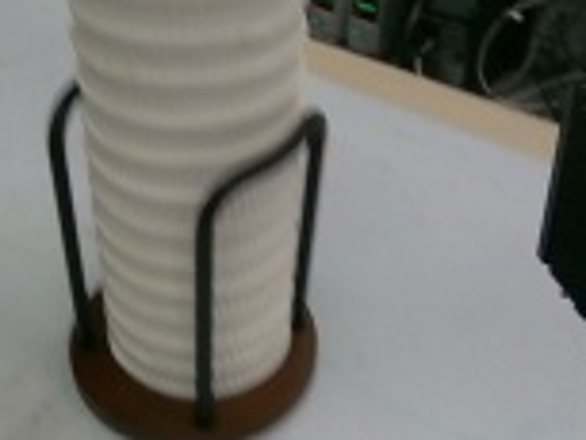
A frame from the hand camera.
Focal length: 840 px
I want to know how far point (530, 63) is from the camera. [centimetres]

182.1

Is point (13, 373) in front of point (404, 36), as seen from the camera?

yes

Can you tell how much farther the camera is from point (5, 235) than from point (162, 411)? [centimetres]

9.4

Does the gap between the lens and point (270, 308) exceed 20 centimeters?

yes

Can you estimate how far point (530, 63) is from point (404, 36)? [centimetres]

26.8

Guess how far point (128, 296) is from the lens. [centimetres]

31.1

From point (128, 296), how far is point (13, 373)? [centimetres]

8.1

How far does point (5, 235) sit from point (162, 411)? [centimetres]

15.2

